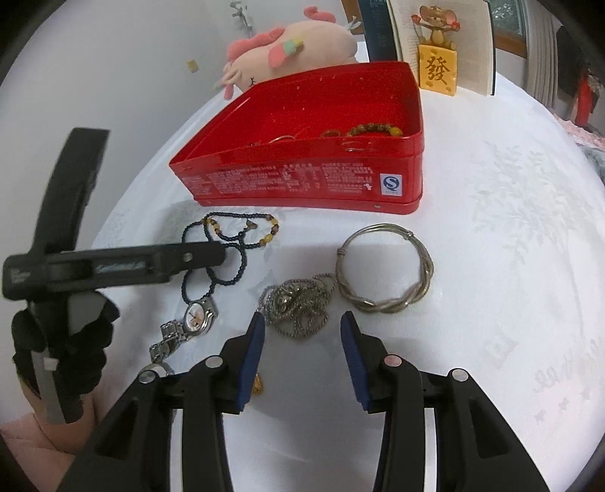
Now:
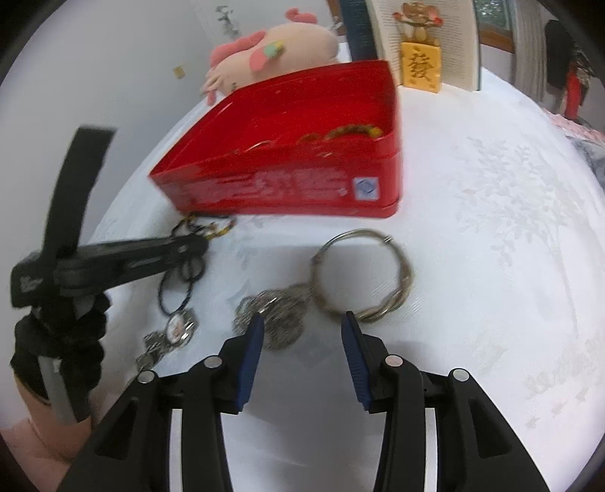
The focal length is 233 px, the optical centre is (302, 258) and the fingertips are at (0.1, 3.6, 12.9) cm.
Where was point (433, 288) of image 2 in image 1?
[451, 284]
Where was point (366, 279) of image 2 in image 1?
[389, 271]
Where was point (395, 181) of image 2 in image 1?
[418, 179]
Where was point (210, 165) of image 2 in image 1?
[231, 156]
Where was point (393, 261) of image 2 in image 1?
[415, 255]
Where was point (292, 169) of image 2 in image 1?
[318, 163]
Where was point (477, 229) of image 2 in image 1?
[492, 229]
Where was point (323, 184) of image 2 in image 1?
[349, 179]
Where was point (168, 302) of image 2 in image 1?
[187, 291]
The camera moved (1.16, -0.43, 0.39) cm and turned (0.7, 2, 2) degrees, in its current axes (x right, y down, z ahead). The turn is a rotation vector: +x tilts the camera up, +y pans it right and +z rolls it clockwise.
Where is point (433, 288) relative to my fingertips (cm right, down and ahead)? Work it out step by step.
Same point in image 1: (451, 284)
Lens distortion: too large to triangulate
Depth by eye ≈ 12.7 cm
Right of the camera ≈ 8.2 cm
Down from the camera ≈ 1.9 cm
From the fingertips = (right, down, depth) − fingertips = (8.2, 1.9, 12.7) − (0.1, 3.6, 12.9) = (8.1, -1.7, -0.2) cm
Between the fingers? no
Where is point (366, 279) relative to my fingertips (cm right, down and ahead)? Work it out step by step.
Same point in image 1: (389, 271)
Lens distortion: too large to triangulate
Depth by eye ≈ 14.5 cm
Right of the camera = (x − centre x) × depth / focal length = (366 − 302) × 14.5 / 233 = 4.0 cm
Down from the camera = (y − centre y) × depth / focal length = (279 − 258) × 14.5 / 233 = 1.3 cm
From the fingertips = (right, down, depth) − fingertips = (4.0, 1.3, 14.5) − (0.1, 3.6, 12.9) = (3.9, -2.3, 1.6) cm
Between the fingers? no
